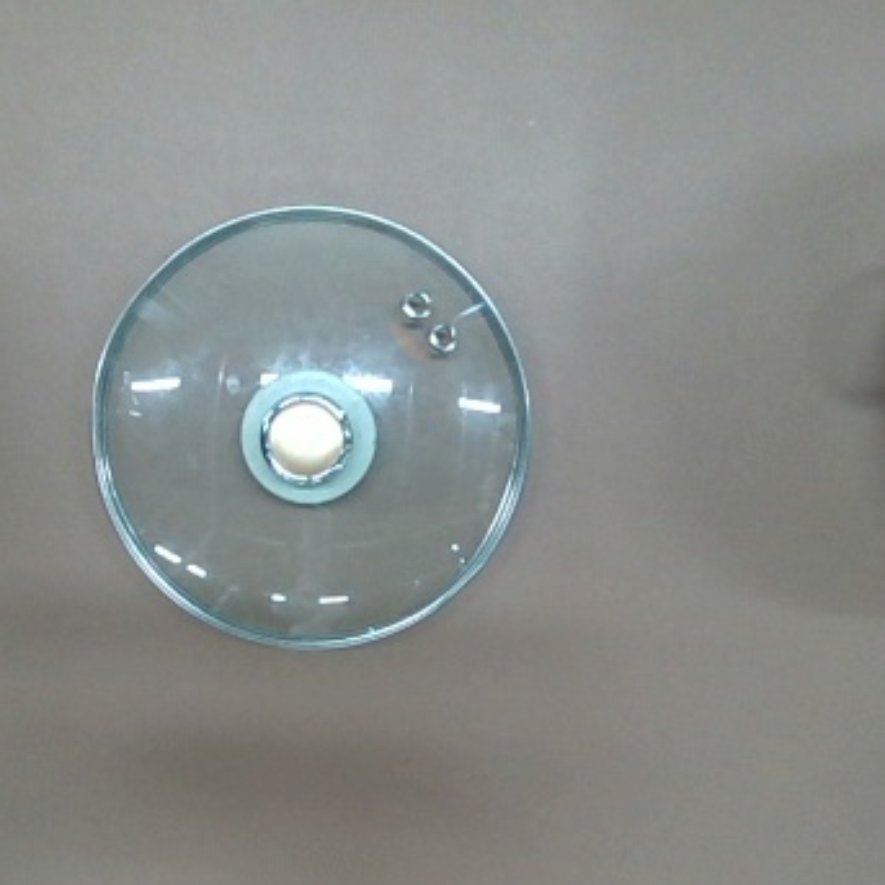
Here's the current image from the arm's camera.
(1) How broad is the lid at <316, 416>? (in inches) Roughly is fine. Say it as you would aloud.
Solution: Nine inches.
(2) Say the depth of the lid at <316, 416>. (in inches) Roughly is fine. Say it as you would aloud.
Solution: Twenty inches.
